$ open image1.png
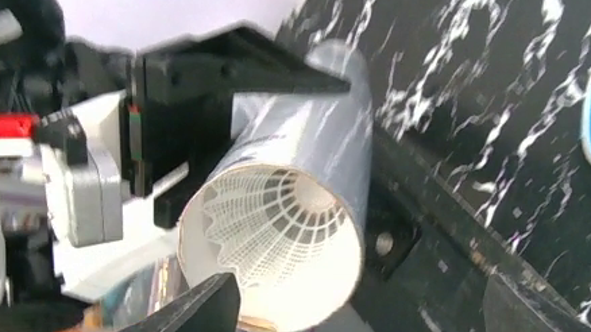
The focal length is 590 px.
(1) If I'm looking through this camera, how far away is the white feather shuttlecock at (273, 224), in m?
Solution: 0.260
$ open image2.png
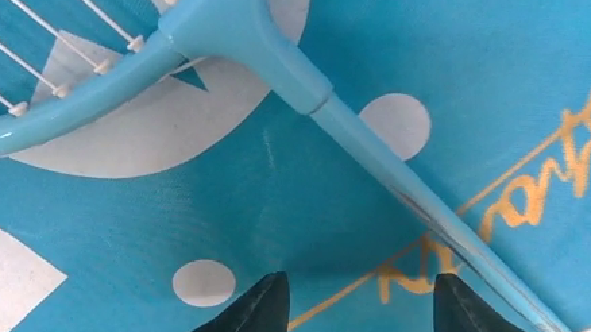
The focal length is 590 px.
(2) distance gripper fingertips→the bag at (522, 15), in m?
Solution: 0.075
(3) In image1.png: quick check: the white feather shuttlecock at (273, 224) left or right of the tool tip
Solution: left
